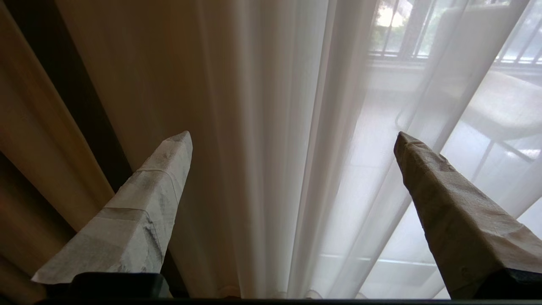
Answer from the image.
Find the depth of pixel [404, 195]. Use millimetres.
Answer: I'd say 532 mm.
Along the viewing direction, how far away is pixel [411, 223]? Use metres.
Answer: Depth: 0.588 m.
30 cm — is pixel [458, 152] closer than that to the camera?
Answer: no
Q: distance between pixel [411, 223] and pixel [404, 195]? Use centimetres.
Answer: I'd say 9.8 cm.
